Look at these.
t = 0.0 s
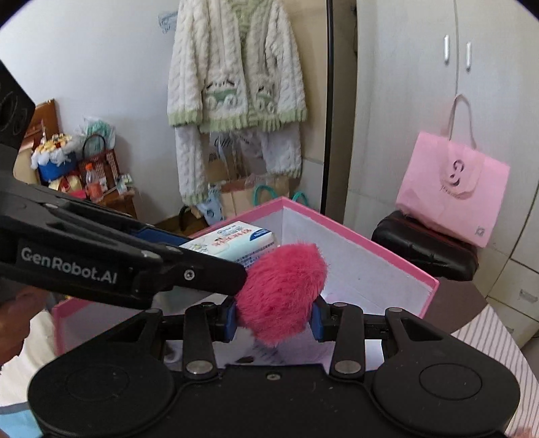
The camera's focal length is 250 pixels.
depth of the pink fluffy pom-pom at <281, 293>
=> Somewhere near 11.1 cm.
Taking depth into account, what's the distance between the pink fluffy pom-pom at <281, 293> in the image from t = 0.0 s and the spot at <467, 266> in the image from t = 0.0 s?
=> 70.6 cm
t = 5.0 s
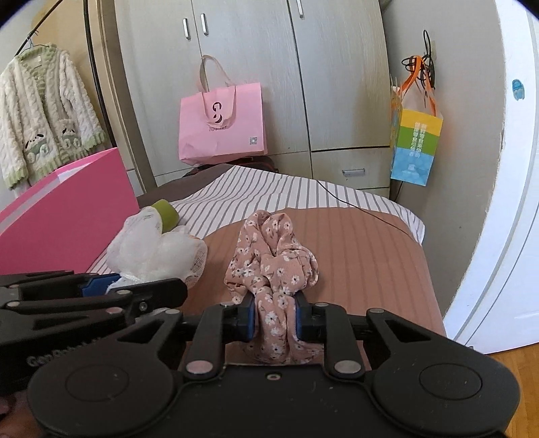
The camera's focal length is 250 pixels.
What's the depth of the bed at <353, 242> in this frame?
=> The camera is 23.0 cm from the bed at <353, 242>.
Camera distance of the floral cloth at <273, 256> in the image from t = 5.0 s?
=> I'd estimate 14.2 cm.
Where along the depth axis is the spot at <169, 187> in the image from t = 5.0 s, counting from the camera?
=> 46.2 cm.
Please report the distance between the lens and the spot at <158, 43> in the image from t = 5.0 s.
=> Maybe 68.9 cm.
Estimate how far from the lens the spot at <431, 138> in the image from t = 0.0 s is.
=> The spot at <431, 138> in the image from t = 0.0 s sits about 59.7 cm away.
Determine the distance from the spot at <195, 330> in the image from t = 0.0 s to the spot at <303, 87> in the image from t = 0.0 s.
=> Just about 104.1 cm.
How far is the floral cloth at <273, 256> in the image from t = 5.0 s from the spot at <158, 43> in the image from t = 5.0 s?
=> My estimate is 104.3 cm.
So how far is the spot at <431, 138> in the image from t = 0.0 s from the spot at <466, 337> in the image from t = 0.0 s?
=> Roughly 59.3 cm.
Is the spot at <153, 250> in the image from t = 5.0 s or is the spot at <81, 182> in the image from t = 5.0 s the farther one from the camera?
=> That would be the spot at <81, 182> in the image from t = 5.0 s.
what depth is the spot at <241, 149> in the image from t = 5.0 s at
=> 78.8 cm or so.
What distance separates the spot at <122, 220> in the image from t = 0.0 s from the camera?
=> It's roughly 14.7 cm from the lens.
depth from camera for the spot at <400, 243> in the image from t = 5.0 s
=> It's about 22.2 cm away.
